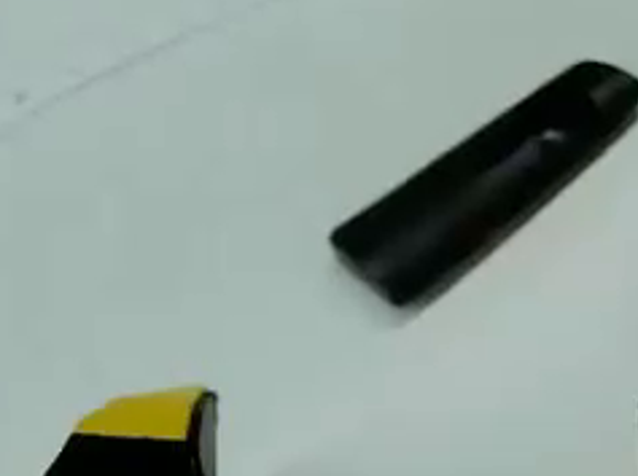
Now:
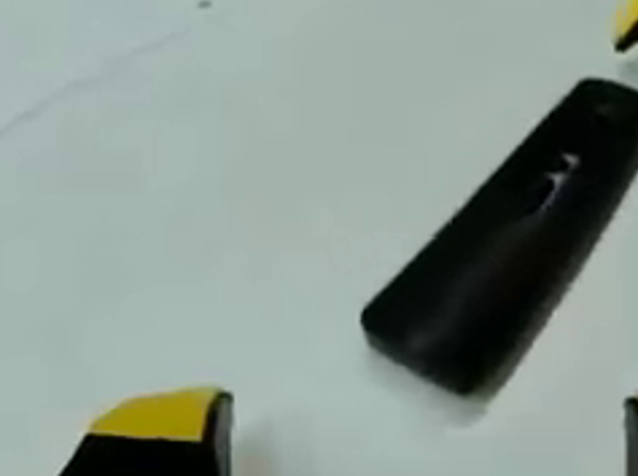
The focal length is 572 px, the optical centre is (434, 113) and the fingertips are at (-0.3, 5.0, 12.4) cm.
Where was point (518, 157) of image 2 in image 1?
[507, 119]
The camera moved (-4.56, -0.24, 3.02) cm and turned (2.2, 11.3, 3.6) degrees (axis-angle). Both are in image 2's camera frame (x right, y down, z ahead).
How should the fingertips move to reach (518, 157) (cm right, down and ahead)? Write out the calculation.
In image 1: (507, 119)
Lens distortion: small
With the camera's turn undone = (507, 119) rotated by (-2.2, -11.3, -3.6) degrees = (395, 140)
Disparity in x = 395 − 518 = -123 px
Pixels from centre = 395 − 434 = -39 px
Depth = (focal length × move right − pixels from centre × move ahead) ÷ disparity = (572 × (-4.56) − (-39) × 3.02) ÷ (-123) = (-2608.32 − (-117.78)) ÷ (-123) = -2490.54 ÷ (-123) = 20.2 cm
Right of the camera = (x − centre x) × depth ÷ focal length = (518 − 434) × 20.2 ÷ 572 = 3.0 cm
Down from the camera = (y − centre y) × depth ÷ focal length = (157 − 113) × 20.2 ÷ 572 = 1.6 cm
Offset = (right, down, depth) − fingertips = (3.0, 1.6, 20.2) − (-0.3, 5.0, 12.4) = (3.3, -3.4, 7.8) cm
Between the fingers? no
